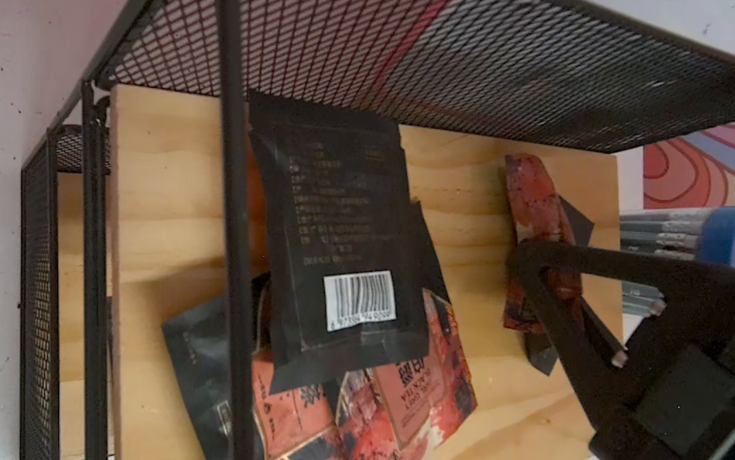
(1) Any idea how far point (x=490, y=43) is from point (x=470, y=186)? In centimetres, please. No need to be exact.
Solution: Approximately 10 cm.
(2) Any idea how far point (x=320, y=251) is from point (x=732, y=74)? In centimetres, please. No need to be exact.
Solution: Approximately 15 cm.
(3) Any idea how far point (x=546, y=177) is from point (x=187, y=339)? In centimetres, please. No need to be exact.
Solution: Approximately 19 cm.
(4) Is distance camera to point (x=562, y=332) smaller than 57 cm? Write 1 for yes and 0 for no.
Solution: 1
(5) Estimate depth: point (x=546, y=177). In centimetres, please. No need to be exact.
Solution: Close to 27 cm.
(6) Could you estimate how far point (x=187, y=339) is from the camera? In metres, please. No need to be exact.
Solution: 0.15 m.
